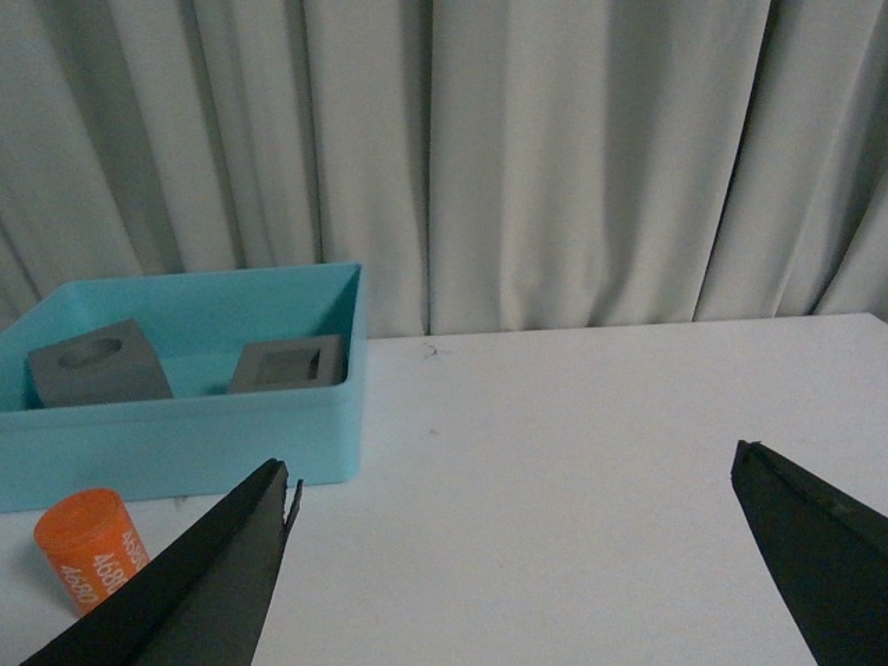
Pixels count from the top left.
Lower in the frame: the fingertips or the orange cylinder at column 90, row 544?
the orange cylinder at column 90, row 544
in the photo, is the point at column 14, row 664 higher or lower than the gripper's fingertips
lower
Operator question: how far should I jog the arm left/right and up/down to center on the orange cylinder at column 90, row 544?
21.8 cm left, 19.8 cm down
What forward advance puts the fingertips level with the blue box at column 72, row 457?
24.3 cm
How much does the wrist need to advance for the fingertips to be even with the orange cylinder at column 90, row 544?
14.4 cm
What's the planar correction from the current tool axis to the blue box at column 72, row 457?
29.6 cm left, 22.0 cm down
